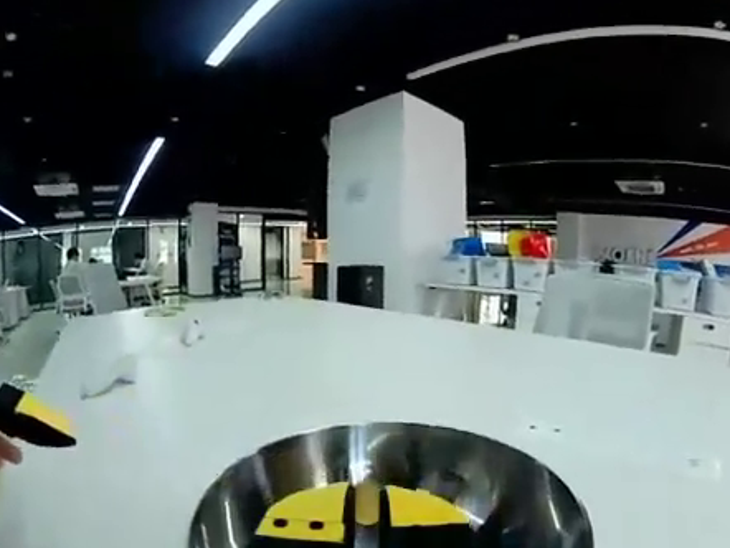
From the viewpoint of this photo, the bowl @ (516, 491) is 155 millimeters away.
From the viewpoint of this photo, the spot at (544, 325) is 1182 millimeters away.
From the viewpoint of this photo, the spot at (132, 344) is 790 millimeters away.
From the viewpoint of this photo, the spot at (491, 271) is 2450 millimeters away.
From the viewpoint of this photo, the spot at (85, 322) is 1104 millimeters away.
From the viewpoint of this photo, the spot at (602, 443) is 312 millimeters away.
